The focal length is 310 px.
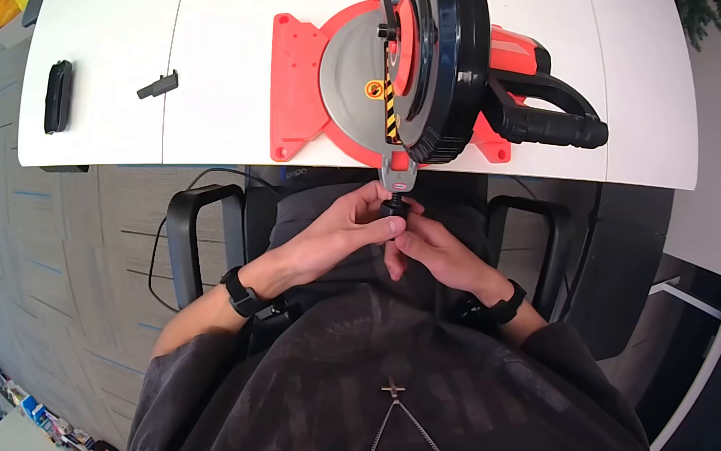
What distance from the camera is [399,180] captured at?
296 millimetres

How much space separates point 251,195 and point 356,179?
22.7 centimetres

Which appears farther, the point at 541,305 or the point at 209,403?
the point at 541,305

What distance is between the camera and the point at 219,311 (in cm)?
32.2

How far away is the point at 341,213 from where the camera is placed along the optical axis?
1.041ft

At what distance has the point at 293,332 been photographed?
0.303 meters

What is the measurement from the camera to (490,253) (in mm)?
591

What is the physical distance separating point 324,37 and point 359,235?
0.649ft

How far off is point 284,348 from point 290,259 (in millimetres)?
93

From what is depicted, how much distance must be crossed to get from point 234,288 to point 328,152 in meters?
0.186

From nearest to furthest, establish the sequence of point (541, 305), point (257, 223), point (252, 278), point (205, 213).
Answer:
1. point (252, 278)
2. point (541, 305)
3. point (257, 223)
4. point (205, 213)

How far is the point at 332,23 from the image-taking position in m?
0.261

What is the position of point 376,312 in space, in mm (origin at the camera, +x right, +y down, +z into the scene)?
(20, 107, 364)

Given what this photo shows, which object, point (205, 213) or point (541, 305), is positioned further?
point (205, 213)

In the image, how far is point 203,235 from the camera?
3.785 feet

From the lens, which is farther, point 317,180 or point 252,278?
point 317,180

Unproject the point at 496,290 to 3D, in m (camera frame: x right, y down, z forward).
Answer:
(0.163, 0.081, 0.339)

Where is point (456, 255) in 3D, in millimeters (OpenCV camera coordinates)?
(105, 34, 324)

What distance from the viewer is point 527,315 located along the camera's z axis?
35.1 centimetres

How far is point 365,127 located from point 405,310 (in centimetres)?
22.8

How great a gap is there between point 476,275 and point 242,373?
0.275 metres

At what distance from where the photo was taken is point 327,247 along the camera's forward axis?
0.979 feet

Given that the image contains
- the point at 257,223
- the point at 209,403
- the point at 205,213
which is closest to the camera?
the point at 209,403
